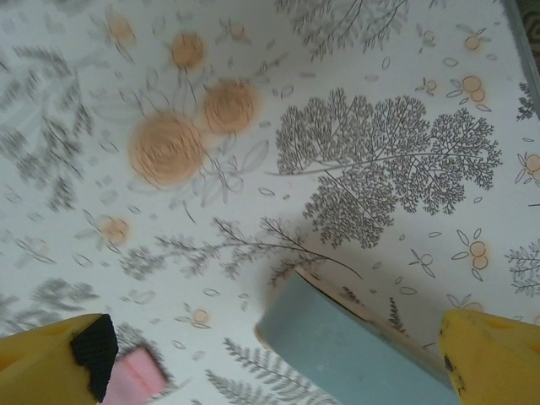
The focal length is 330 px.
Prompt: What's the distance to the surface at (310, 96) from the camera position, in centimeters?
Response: 18.5 centimeters

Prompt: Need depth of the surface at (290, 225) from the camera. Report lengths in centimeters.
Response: 18.4 centimeters

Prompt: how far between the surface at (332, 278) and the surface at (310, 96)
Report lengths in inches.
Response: 4.1 inches

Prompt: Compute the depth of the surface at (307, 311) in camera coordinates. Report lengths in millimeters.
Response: 141 millimeters

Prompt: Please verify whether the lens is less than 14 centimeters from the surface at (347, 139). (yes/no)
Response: no

